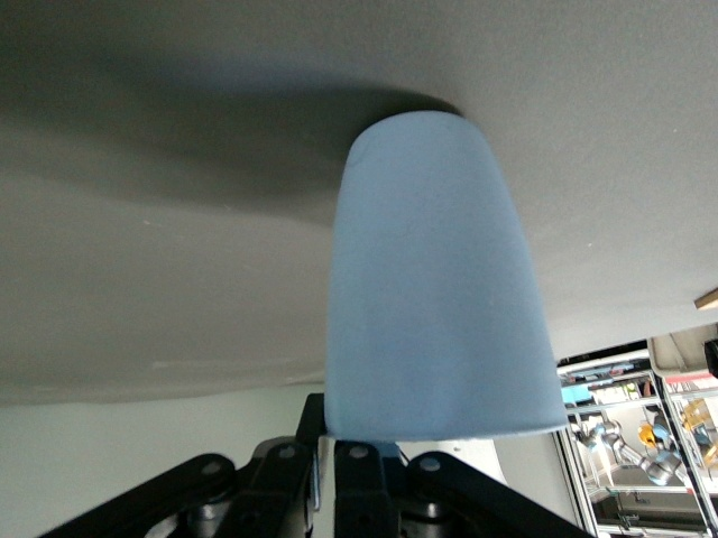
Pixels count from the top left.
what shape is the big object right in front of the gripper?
it's a tapered cylinder with rounded corners at its narrower end.
distance the cup seen at (440, 291) and the point at (318, 109)
6.9 cm
From the camera, how far is the point at (511, 513)?
9.2 cm
Which of the cup seen at (440, 291) or the point at (318, 109) is the shorter distance from the camera?
the cup seen at (440, 291)
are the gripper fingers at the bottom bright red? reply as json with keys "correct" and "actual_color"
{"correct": false, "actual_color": "black"}
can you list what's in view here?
there's a light blue cup, black gripper fingers, a pale grey surface, a bit of something brown at the right edge, and a metal-framed rack with silver and yellow things in the background.
